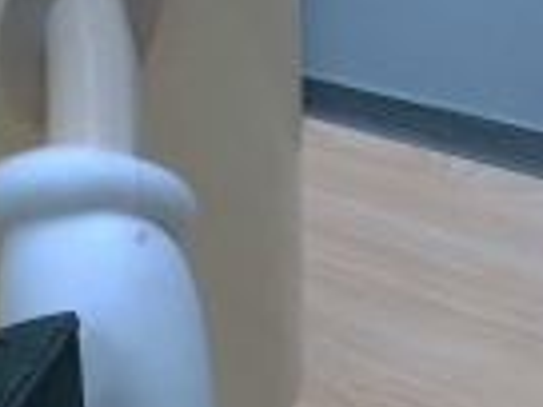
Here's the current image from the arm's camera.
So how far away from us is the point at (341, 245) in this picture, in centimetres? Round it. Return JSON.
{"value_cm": 44}
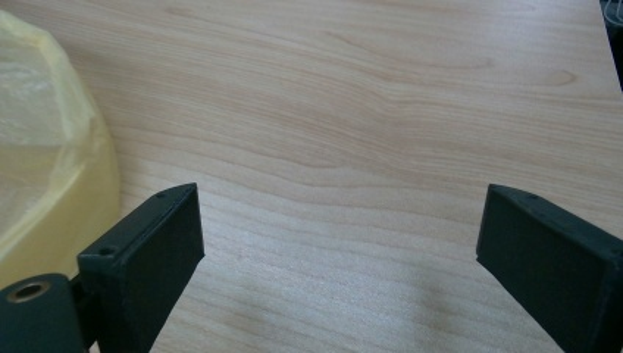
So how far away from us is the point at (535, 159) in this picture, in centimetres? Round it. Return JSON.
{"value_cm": 15}
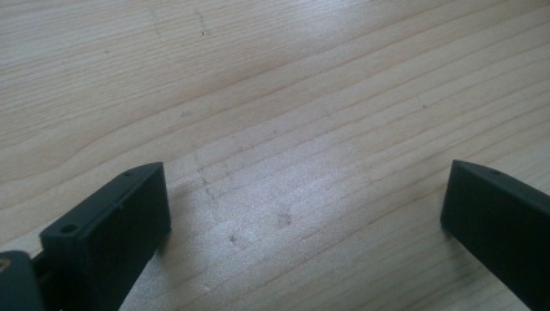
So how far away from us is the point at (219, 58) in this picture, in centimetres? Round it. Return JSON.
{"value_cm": 13}
